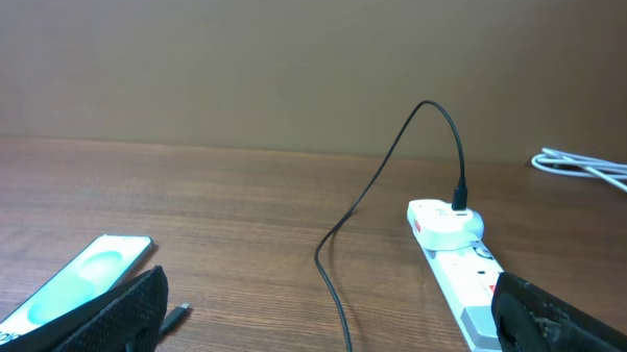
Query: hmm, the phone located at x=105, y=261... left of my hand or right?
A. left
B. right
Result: A
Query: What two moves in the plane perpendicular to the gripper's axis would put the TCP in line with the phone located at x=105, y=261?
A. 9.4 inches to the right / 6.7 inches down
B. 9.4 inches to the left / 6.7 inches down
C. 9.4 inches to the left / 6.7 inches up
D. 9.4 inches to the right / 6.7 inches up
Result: B
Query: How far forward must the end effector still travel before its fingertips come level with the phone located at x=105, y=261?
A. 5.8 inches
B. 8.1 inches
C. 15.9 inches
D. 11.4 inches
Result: B
